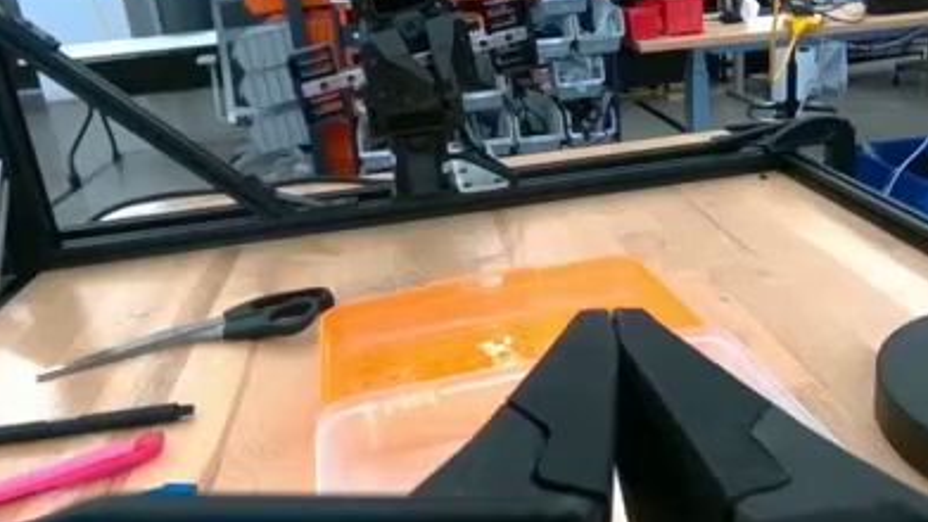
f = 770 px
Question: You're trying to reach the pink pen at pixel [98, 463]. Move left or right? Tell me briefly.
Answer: My answer: left.

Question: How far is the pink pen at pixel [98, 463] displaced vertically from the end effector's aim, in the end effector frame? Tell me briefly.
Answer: A correction of 8.4 in down.

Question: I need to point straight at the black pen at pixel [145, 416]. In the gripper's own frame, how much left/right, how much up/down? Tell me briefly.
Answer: It's 9.4 in left and 8.6 in down.

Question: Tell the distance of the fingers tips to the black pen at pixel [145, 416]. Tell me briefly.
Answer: It measures 16.8 in.

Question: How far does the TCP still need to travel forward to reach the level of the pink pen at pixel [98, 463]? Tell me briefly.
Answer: Around 9.2 in to go.

